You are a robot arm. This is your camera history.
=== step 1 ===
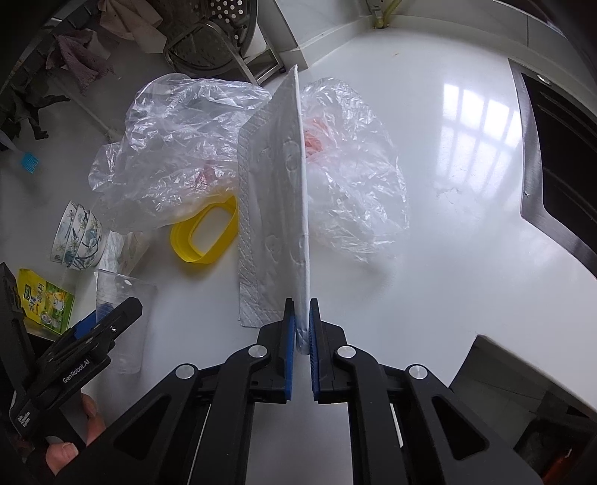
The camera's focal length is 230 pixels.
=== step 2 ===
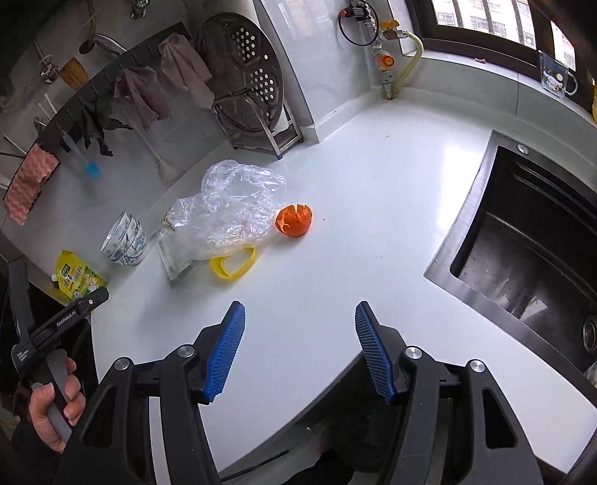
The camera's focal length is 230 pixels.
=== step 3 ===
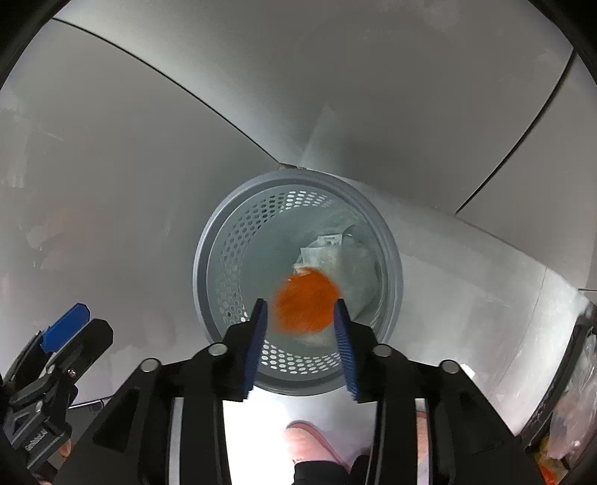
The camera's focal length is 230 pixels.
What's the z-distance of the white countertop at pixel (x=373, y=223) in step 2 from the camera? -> 11.9 in
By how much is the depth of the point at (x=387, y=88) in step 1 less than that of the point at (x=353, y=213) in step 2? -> 4.6 in
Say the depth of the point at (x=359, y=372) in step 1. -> 2.6 in
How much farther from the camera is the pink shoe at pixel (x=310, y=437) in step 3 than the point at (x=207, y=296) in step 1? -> 10.1 in
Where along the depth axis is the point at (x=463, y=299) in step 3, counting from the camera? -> 14.4 in
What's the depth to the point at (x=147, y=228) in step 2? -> 20.9 in
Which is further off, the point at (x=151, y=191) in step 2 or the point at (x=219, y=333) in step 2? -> the point at (x=151, y=191) in step 2
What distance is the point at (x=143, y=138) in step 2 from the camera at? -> 16.5 in
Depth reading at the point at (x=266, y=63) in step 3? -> 5.7 in
